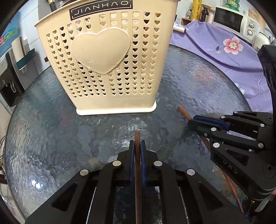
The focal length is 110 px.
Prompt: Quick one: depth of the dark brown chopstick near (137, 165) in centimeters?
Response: 11.0

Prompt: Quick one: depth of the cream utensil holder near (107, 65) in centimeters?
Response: 9.3

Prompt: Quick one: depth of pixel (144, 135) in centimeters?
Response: 14.0

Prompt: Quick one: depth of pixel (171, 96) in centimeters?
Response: 18.5

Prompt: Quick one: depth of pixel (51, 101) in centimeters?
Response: 17.8

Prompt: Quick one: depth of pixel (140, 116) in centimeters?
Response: 15.8

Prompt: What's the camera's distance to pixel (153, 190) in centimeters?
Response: 9.7

